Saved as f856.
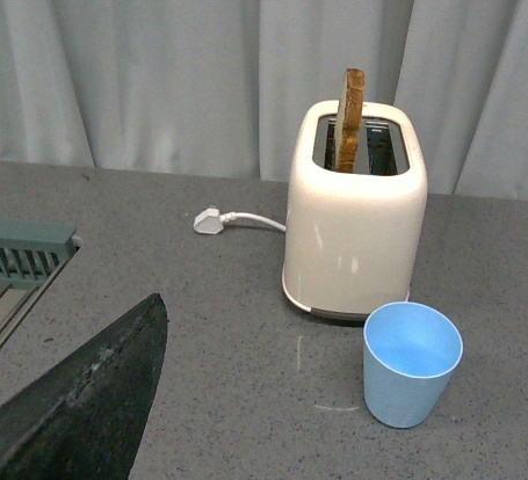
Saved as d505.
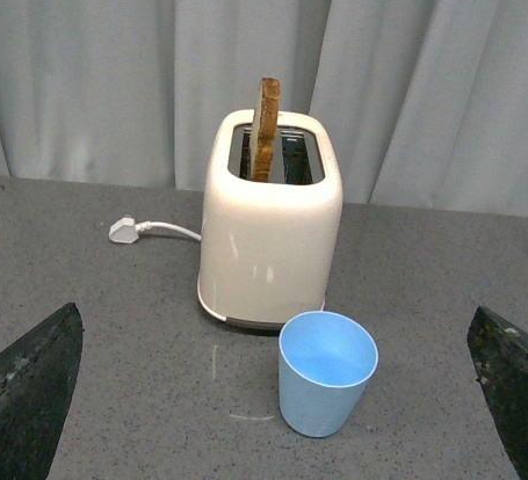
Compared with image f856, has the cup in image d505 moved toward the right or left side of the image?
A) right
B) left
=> B) left
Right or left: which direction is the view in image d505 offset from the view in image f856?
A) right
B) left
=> A) right
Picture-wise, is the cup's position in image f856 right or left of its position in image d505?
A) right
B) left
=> A) right
